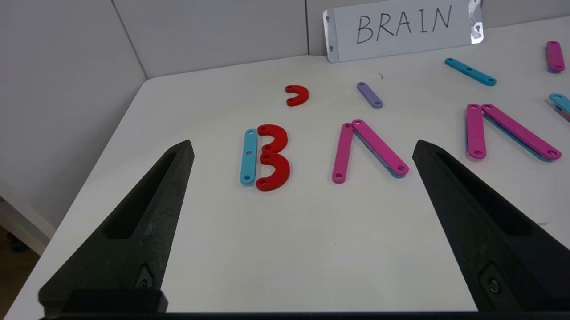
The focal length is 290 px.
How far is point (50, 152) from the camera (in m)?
0.44
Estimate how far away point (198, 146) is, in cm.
47.1
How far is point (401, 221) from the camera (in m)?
0.32
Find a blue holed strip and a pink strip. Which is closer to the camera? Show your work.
Blue holed strip: pixel (487, 80), depth ≈ 48.9 cm
Pink strip: pixel (380, 148), depth ≈ 39.7 cm
Comparison: 39.7 < 48.9
Closer to the camera: pink strip
